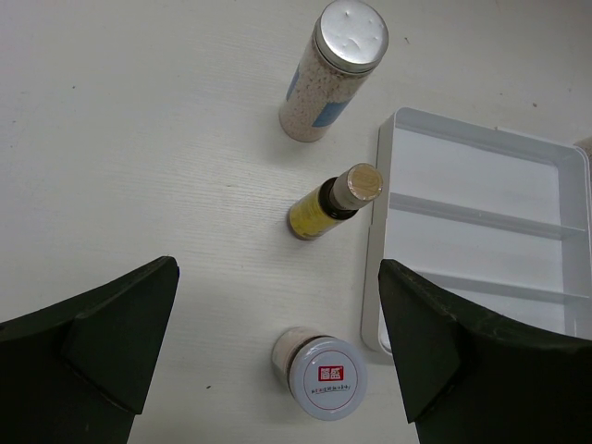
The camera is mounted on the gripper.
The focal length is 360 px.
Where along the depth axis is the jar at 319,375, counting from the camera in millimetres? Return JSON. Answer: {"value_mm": 277}
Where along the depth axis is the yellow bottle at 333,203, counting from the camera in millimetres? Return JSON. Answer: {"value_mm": 282}
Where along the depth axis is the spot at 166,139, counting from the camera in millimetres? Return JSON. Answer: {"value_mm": 377}
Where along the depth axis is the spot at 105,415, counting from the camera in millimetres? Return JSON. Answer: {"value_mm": 94}
